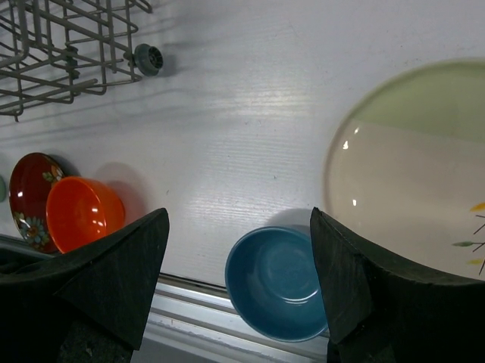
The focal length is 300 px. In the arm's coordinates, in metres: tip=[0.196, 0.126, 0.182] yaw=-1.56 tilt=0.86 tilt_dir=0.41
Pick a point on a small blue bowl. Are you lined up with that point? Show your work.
Small blue bowl: at (271, 279)
Going straight down, the gripper lands at: (314, 182)
Offset right in the image ≈ -0.044 m
Offset up in the image ≈ -0.112 m
Image right, in the arm's axes = (cos(yaw), sin(yaw)) = (cos(-1.56), sin(-1.56)) = (0.011, -1.000)
Image up, in the arm's axes = (-sin(yaw), cos(yaw)) = (1.000, 0.011)
Move = offset right × image right + offset up × image up = -0.044 × (0.011, -1.000) + (-0.112) × (1.000, 0.011) = (-0.112, 0.043) m
New position = tip + move = (0.196, 0.126) + (-0.112, 0.043) = (0.084, 0.169) m
Distance to move = √((-0.112)² + 0.043²) = 0.120 m
Lined up (within 0.02 m)? 0.120 ≥ 0.02, so no
